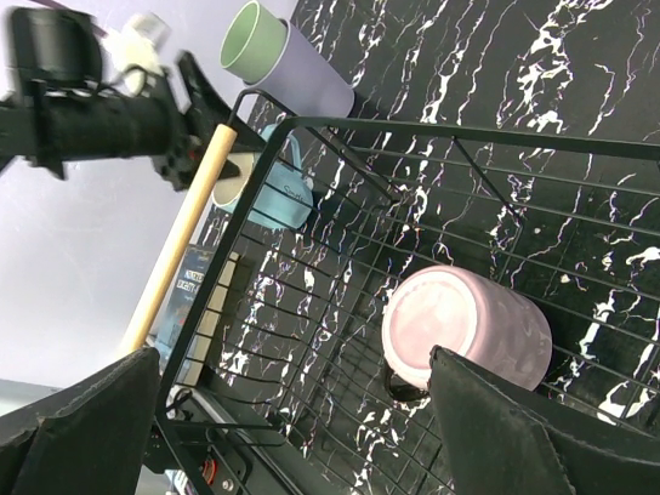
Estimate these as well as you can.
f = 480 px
How far ahead along the tool axis is the pink cup at pixel [451, 308] from the TCP? -> 10.5 cm
In the left-right direction, how far is the blue mug at pixel [284, 200] from the fingers? -> 1.0 cm to the left
Sideways distance, fingertips to the pink cup at pixel [451, 308]? -> 10.0 cm to the right
Would moving the gripper 90 cm in its pointing direction leave it still before the blue mug at pixel [284, 200]? (Y/N) -> N
